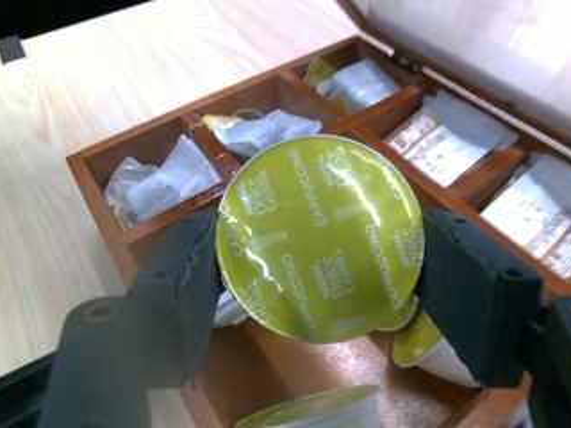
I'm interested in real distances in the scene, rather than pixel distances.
Q: distance between the spot at pixel (182, 264) and the spot at pixel (277, 25)? Round it. Answer: 14 in.
How far from the camera would you say the spot at pixel (370, 314) is? Round it. Answer: 3 in.
Which sits further from the lens, the spot at pixel (182, 264) or the spot at pixel (420, 93)? Answer: The spot at pixel (420, 93).
I'm trying to figure out how much farther back the spot at pixel (270, 141) is than the spot at pixel (350, 204). Any idea? Round it. Answer: 4 in.
In this image, is the spot at pixel (475, 93) over 20 in away from the camera? (yes/no) Answer: No.
Checking: how far is the spot at pixel (270, 141) from the spot at pixel (475, 93)? Round it. Answer: 4 in.
what depth is the spot at pixel (277, 25) at
Round it. Answer: 15 in.
What's the as-the-crow-flies distance from the spot at pixel (420, 93) to the spot at pixel (370, 314)? Round it. Answer: 7 in.
